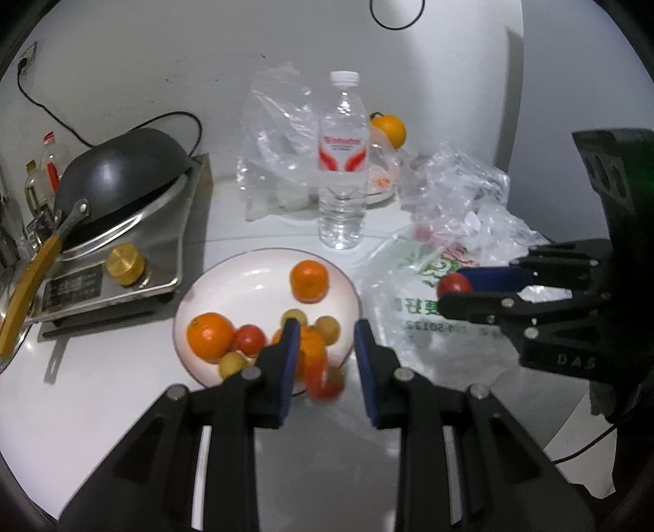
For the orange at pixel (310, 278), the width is four centimetres.
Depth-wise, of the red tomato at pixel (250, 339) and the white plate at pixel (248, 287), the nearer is the red tomato.
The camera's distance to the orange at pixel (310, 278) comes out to twenty-four centimetres.
